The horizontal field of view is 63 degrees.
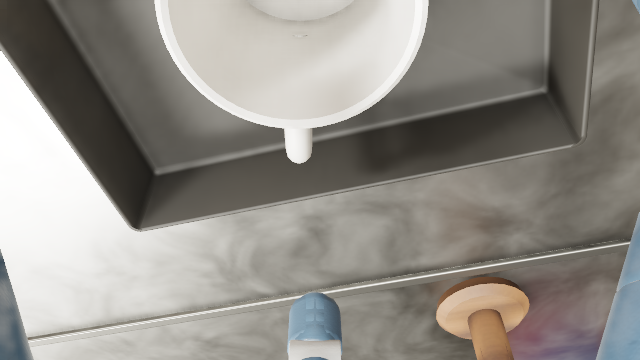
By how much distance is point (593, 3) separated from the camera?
20.7 cm

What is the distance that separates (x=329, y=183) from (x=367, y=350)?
0.243 meters

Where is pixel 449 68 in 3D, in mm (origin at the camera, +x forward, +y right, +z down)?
(278, 68, -59)

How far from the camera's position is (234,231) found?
364mm

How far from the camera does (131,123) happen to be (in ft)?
0.984

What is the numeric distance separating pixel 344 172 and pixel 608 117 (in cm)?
15.8

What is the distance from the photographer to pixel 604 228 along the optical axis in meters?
0.364

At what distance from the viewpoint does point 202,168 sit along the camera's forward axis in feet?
1.040

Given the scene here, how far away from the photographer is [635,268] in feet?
0.202

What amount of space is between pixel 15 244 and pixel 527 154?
34.1 cm

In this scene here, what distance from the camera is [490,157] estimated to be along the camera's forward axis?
0.260 meters

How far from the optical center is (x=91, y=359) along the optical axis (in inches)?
18.63

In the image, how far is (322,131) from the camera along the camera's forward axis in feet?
0.998

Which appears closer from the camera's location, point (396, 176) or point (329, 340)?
point (329, 340)

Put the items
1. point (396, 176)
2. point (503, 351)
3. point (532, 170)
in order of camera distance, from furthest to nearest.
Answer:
point (503, 351), point (532, 170), point (396, 176)

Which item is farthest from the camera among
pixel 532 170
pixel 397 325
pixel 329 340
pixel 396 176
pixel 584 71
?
pixel 397 325

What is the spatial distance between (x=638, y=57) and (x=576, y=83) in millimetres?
65

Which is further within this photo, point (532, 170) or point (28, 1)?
point (532, 170)

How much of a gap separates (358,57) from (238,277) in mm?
237

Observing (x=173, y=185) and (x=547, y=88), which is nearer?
(x=547, y=88)

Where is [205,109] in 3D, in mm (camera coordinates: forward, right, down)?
(294, -64, -39)

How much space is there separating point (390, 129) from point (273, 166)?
0.070 metres

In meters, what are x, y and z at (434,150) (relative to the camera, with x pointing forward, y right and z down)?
(0.275, 0.060, -0.015)
